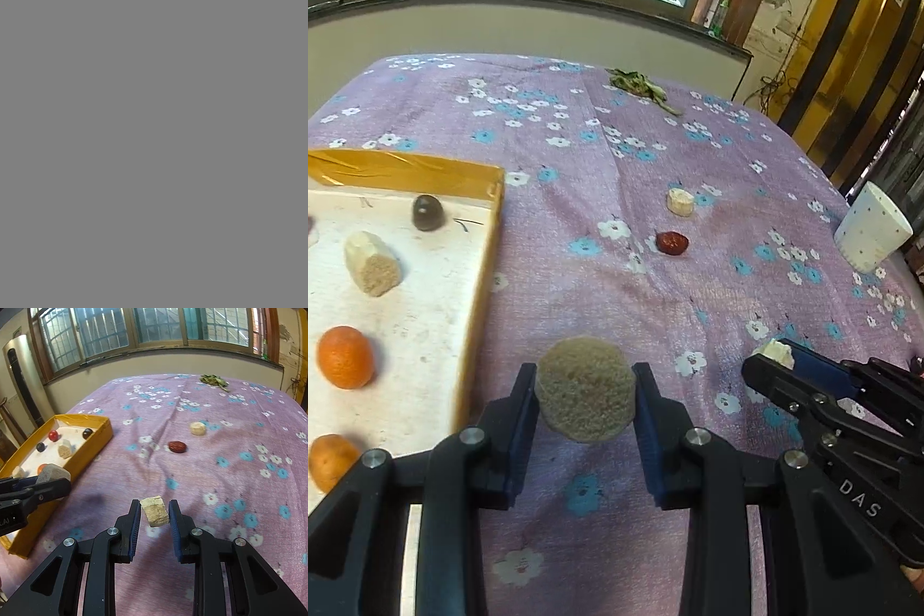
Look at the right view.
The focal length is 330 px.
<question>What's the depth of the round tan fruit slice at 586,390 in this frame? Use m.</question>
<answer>About 0.098 m from the camera.</answer>
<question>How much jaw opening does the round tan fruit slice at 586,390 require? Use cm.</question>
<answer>3.1 cm wide.</answer>
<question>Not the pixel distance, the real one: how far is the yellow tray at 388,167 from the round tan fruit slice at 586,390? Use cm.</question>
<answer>Estimated: 23.6 cm.</answer>
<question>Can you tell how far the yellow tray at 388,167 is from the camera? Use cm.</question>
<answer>Maybe 22.2 cm.</answer>
